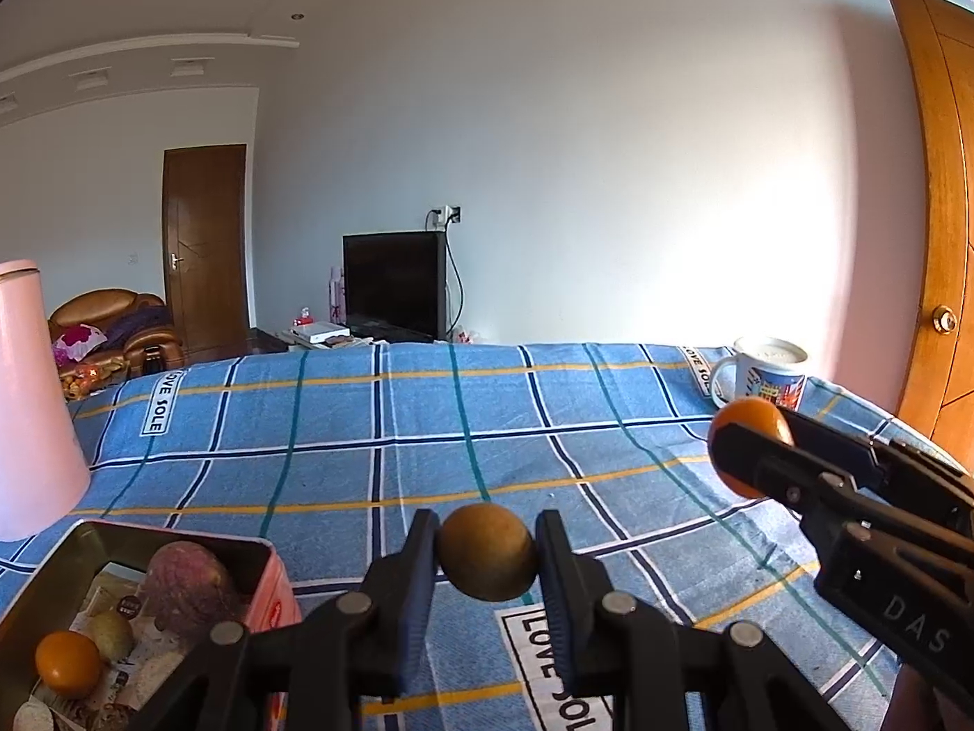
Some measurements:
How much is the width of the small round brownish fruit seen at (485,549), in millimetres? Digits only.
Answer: 24
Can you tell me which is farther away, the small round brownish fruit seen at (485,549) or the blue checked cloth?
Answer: blue checked cloth
